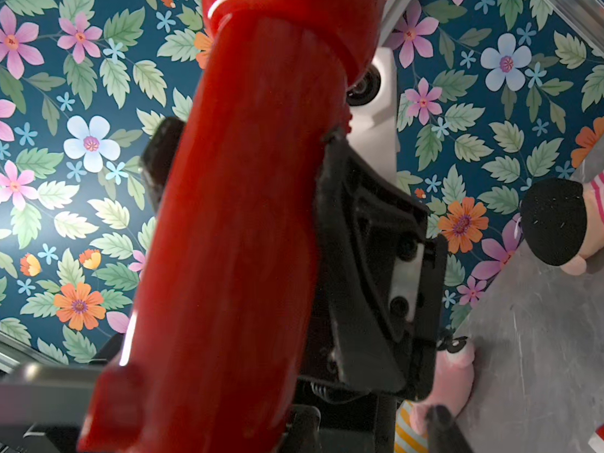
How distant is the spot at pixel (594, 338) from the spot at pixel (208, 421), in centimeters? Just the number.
46
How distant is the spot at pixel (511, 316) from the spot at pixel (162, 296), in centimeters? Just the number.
55
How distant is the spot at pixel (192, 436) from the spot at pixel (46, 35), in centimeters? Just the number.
72
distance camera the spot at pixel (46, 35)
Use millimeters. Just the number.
622
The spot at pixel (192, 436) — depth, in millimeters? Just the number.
72
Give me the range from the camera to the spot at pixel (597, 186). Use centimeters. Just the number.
37
